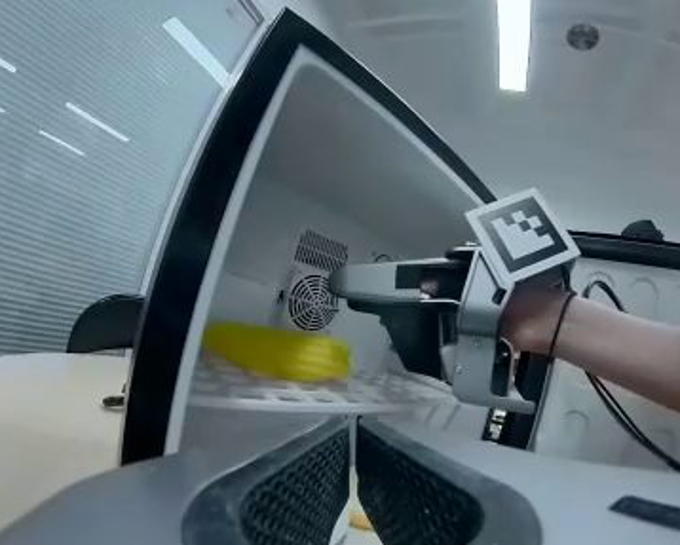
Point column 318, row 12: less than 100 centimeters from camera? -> no
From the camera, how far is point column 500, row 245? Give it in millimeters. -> 189 millimeters from the camera.
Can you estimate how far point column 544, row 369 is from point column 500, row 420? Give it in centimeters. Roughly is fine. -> The distance is about 9 centimeters.
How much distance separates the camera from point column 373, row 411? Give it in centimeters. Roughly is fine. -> Estimated at 25 centimeters.
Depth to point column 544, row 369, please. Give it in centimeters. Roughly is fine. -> That's 29 centimeters.
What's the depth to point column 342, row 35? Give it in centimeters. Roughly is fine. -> 181 centimeters from the camera.
